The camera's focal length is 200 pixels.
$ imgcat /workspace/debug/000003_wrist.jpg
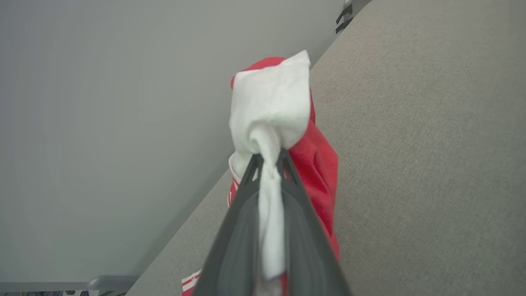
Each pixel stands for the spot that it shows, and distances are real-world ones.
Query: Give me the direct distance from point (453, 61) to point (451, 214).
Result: Point (453, 61) and point (451, 214) sit about 25.0 centimetres from each other.
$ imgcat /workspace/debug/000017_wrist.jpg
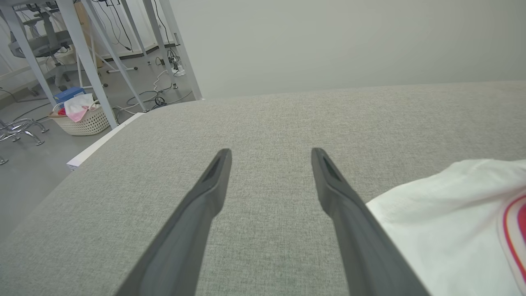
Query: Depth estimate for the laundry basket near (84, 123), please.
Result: The laundry basket near (84, 123) has a depth from the camera of 109.2 centimetres.
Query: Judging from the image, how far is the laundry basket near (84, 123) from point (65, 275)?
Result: distance from the laundry basket near (84, 123) to point (65, 275) is roughly 126.2 centimetres
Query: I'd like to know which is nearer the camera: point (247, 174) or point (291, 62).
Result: From the camera's viewpoint, the closer of point (247, 174) and point (291, 62) is point (247, 174).
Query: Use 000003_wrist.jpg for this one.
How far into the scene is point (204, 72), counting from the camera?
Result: The camera is separated from point (204, 72) by 46.5 centimetres.
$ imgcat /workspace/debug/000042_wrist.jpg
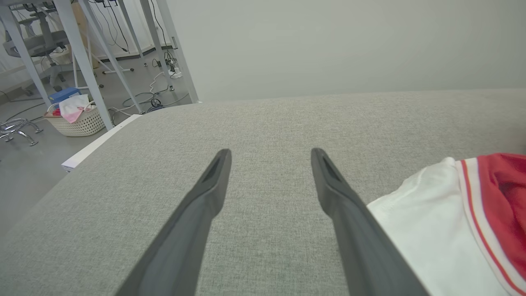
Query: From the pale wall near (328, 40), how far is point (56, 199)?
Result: The direct distance between the pale wall near (328, 40) and point (56, 199) works out to 64.0 centimetres.
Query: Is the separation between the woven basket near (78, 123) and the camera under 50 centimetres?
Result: No.
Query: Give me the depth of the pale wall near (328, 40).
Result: From where the picture was taken, the pale wall near (328, 40) is about 53.8 centimetres away.
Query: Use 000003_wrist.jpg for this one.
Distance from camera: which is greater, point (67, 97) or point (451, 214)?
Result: Of point (67, 97) and point (451, 214), the one sitting further away is point (67, 97).
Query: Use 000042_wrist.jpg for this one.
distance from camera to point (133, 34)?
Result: The range from the camera to point (133, 34) is 211.4 centimetres.
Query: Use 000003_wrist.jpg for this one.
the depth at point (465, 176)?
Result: The range from the camera to point (465, 176) is 22.3 centimetres.
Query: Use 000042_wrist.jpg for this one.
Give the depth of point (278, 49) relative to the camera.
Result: The depth at point (278, 49) is 56.8 centimetres.
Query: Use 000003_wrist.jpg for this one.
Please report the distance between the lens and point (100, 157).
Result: The estimated depth of point (100, 157) from the camera is 39.1 centimetres.
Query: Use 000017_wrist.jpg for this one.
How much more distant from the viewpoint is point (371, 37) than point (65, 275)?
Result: The camera's distance to point (371, 37) is greater than its distance to point (65, 275) by 34.8 centimetres.
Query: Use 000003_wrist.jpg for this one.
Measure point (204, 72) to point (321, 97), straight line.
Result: The distance of point (204, 72) from point (321, 97) is about 27.6 centimetres.
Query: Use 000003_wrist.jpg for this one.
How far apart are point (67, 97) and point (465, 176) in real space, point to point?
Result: The direct distance between point (67, 97) and point (465, 176) works out to 57.6 centimetres.
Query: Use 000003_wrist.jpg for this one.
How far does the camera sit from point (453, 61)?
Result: The camera sees point (453, 61) at a depth of 30.6 centimetres.
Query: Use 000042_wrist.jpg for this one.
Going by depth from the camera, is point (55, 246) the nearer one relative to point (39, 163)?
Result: Yes.
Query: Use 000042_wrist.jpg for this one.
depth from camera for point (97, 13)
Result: Measured from the camera, point (97, 13) is 200.9 centimetres away.
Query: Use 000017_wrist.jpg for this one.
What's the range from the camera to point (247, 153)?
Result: In camera coordinates, point (247, 153) has a depth of 24.7 centimetres.
